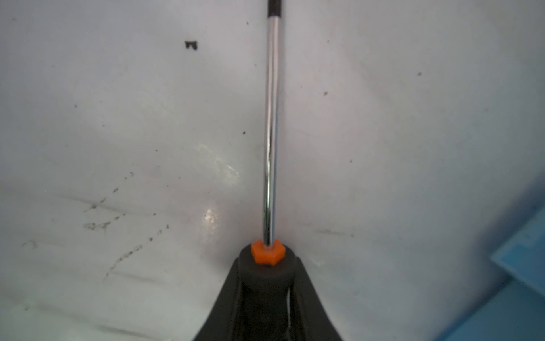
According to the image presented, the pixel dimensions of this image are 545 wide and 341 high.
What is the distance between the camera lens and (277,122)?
0.082 m

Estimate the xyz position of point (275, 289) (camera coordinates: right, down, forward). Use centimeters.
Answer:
(0.4, 4.6, 7.3)

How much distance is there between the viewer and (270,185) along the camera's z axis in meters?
0.083

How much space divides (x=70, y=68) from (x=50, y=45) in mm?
11

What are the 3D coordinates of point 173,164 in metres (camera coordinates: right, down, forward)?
(-0.042, 0.001, 0.088)

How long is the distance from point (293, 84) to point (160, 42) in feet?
0.188

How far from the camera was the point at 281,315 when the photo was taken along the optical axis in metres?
0.078

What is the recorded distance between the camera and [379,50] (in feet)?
0.252

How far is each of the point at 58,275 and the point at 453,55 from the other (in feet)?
0.689

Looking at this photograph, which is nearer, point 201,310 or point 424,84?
point 424,84

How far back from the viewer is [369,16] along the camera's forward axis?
0.245ft

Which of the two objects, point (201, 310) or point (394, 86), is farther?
point (201, 310)

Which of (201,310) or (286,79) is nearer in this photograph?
(286,79)

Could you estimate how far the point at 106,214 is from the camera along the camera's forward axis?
0.093 metres

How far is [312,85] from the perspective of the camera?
0.080 meters

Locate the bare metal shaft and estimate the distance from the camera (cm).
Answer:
(271, 132), 8.2 cm

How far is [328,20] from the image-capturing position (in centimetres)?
7.5

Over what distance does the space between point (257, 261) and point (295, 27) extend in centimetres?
9.0
